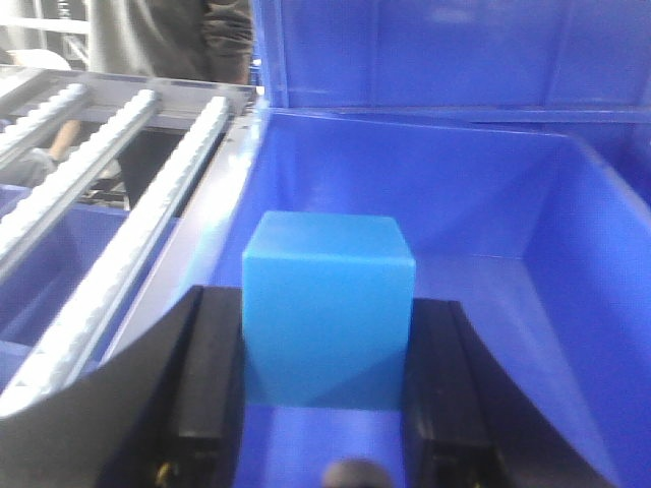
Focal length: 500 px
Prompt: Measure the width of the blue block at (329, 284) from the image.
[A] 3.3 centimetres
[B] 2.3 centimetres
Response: [A]

